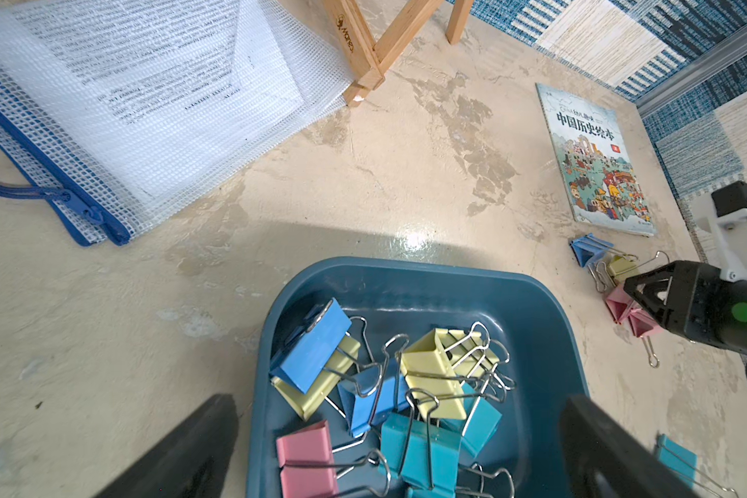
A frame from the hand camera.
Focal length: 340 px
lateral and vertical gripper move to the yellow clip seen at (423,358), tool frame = right: 0.014 meters, down: 0.097 meters
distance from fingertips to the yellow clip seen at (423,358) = 0.143 meters
